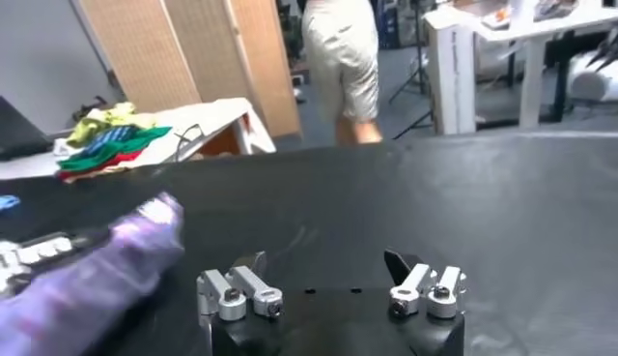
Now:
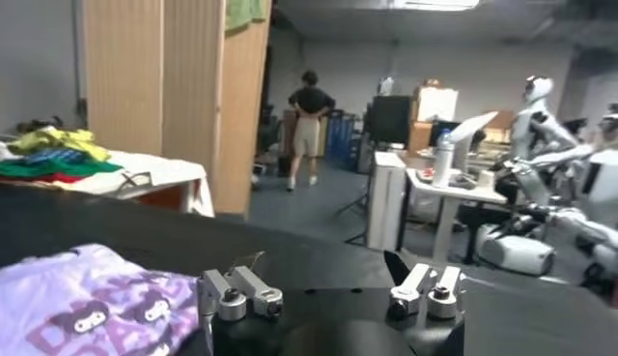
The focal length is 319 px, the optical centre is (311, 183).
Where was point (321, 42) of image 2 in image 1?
out of view
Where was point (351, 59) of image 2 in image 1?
out of view
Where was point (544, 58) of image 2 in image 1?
out of view
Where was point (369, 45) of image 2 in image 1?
out of view
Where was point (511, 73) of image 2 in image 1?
out of view
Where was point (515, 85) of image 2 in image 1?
out of view
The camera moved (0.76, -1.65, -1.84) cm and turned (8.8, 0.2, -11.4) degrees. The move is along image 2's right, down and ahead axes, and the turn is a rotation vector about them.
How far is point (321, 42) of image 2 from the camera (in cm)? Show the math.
Match in image 1: out of view, so can't triangulate
Depth ≈ 585.6 cm
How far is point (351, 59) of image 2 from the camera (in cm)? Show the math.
Match in image 1: out of view, so can't triangulate
Depth ≈ 585.5 cm
